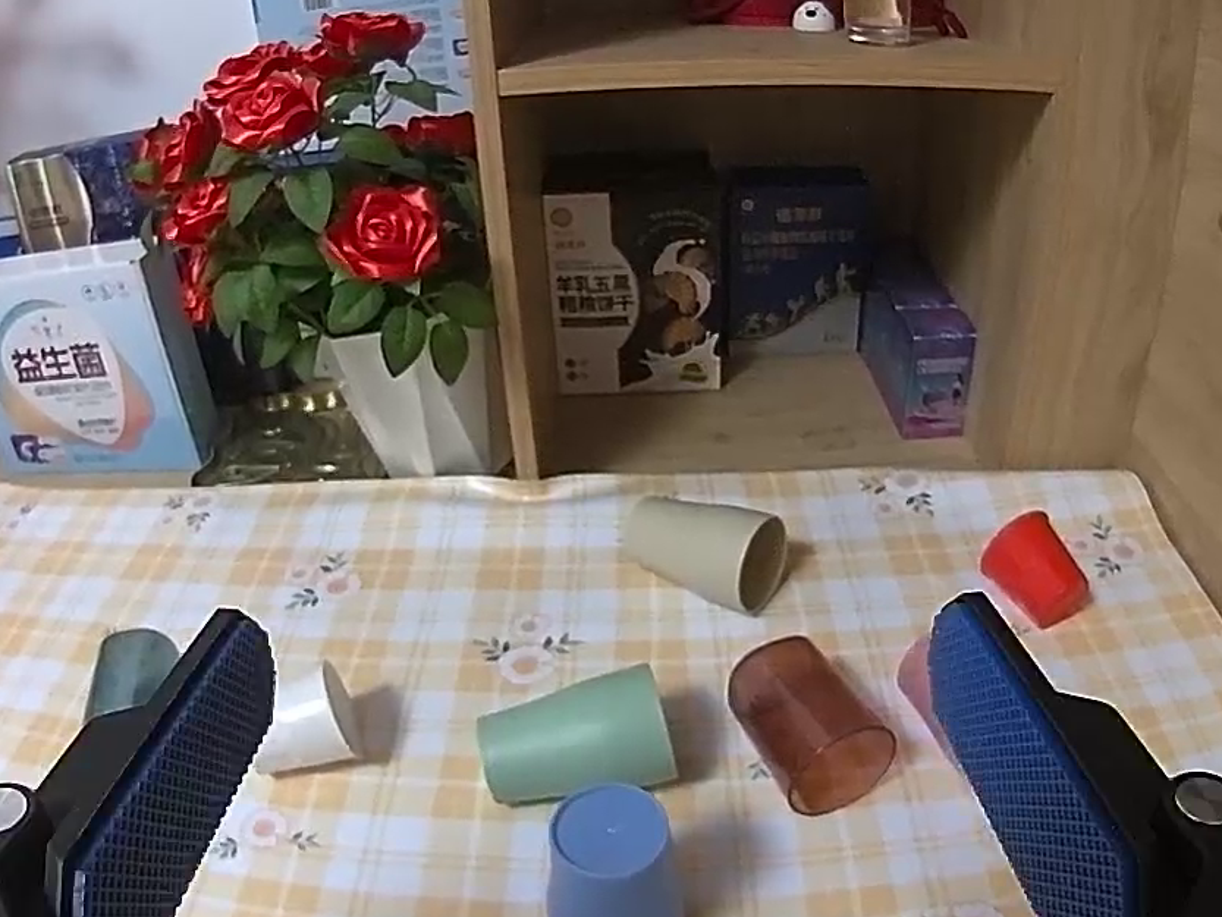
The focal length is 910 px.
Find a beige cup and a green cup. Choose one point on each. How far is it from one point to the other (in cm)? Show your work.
Beige cup: pixel (706, 553), depth ≈ 60.9 cm
Green cup: pixel (580, 735), depth ≈ 46.7 cm
Gap in the image plane ≈ 11.3 cm
Depth gap = 60.9 - 46.7 = 14.2 cm
Total distance = √(gap in the image plane² + depth gap²) = √(11.3² + 14.2²) = 18.1 cm
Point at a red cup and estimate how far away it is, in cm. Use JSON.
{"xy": [1036, 565], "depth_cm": 57.0}
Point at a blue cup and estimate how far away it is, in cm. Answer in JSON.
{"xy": [611, 883], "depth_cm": 34.4}
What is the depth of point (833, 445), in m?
0.845
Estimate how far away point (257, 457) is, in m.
0.885
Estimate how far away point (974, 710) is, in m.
0.099
